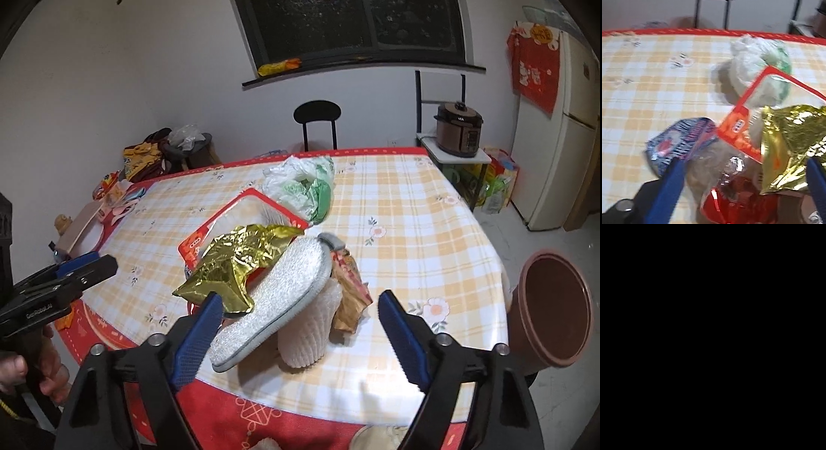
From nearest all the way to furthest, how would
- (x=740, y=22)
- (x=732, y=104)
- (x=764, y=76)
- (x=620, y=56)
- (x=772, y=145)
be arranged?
(x=772, y=145), (x=764, y=76), (x=732, y=104), (x=620, y=56), (x=740, y=22)

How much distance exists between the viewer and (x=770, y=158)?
0.724ft

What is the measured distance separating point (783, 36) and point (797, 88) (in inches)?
17.04

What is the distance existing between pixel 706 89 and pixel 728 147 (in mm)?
205

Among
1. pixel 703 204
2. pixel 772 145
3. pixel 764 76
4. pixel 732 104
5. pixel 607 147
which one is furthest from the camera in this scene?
pixel 732 104

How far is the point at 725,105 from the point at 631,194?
0.808 ft

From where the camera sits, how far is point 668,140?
36.2cm

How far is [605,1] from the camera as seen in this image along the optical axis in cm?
118.6

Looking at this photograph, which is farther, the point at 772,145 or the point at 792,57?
the point at 792,57

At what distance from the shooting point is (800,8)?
4.617 ft

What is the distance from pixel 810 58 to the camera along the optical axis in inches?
23.04

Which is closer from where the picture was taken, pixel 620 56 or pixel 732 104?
pixel 732 104

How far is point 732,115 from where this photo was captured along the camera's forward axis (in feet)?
0.834

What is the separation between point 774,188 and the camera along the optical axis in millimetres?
191

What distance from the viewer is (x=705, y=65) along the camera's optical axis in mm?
537

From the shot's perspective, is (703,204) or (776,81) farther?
(776,81)

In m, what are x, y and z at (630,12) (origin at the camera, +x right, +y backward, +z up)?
(-0.554, -1.281, 0.621)

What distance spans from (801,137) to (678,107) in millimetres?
274

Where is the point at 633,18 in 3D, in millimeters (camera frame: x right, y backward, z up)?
(-539, -1317, 593)

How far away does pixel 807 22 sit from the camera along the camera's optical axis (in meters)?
1.483

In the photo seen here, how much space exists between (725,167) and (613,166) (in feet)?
0.646

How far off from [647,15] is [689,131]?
1210 mm

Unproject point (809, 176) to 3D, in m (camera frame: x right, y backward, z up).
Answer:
(0.048, -0.106, -0.034)
